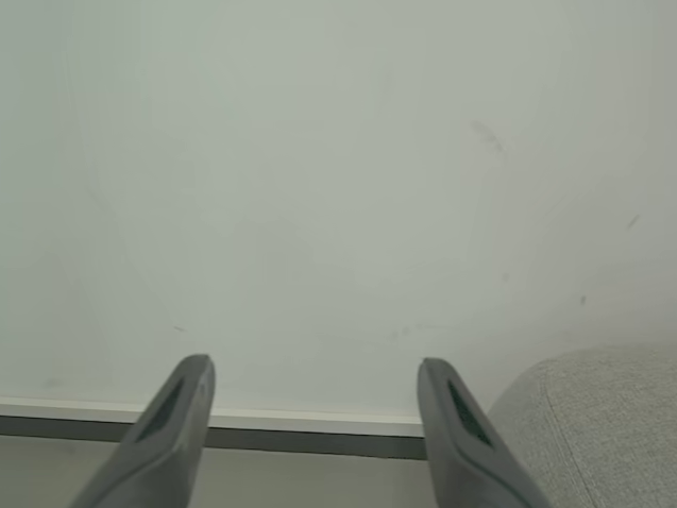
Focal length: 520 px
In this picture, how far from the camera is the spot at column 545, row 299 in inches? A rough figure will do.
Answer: 24 in
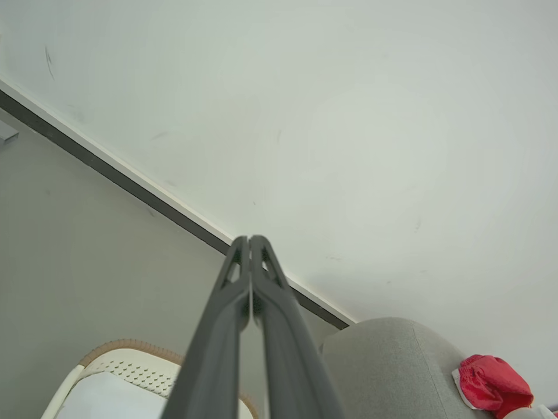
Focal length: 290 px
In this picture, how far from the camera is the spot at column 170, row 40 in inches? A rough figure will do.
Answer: 21 in
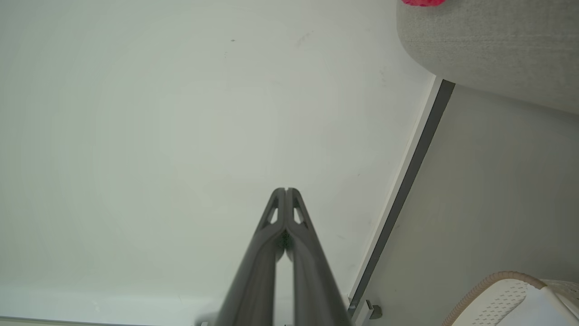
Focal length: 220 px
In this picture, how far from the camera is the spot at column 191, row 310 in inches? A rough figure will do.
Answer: 41 in
